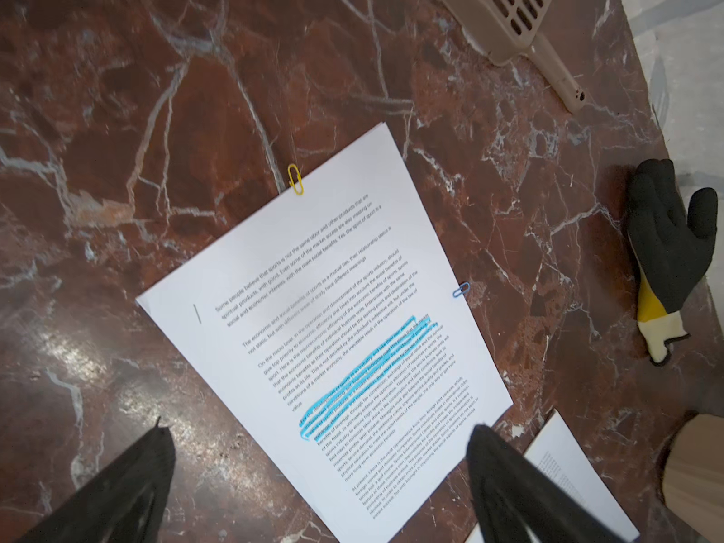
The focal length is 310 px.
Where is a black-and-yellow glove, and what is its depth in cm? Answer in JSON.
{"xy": [673, 236], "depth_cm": 33.9}
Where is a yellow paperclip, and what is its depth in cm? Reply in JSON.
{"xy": [290, 164], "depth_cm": 21.6}
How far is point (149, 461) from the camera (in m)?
0.084
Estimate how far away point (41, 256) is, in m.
0.172
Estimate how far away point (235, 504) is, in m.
0.229
